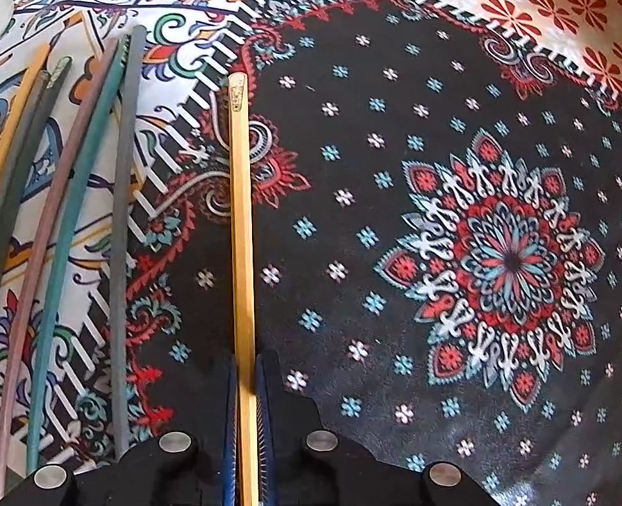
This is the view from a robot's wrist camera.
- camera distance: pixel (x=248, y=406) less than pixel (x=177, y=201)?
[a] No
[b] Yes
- [b]
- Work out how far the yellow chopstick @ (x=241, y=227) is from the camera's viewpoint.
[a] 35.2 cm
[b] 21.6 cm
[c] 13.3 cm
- [c]
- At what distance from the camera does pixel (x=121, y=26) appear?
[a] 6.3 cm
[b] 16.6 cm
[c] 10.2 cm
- [b]
